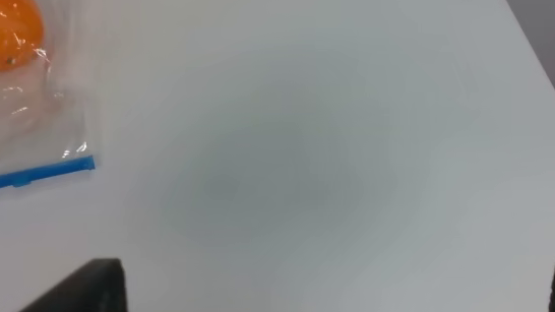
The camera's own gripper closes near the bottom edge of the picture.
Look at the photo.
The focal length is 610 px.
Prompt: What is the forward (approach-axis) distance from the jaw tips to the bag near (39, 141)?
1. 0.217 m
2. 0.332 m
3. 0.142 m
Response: 2.

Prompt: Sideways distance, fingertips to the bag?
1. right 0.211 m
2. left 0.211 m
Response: 2.

